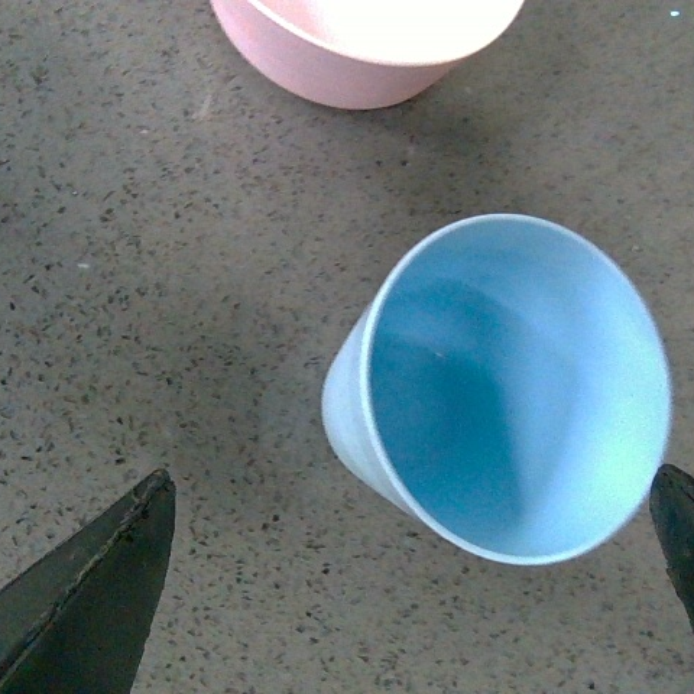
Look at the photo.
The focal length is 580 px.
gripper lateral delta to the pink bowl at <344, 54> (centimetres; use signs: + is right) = -1.4
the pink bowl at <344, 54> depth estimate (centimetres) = 16.8
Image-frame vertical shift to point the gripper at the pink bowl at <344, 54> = up
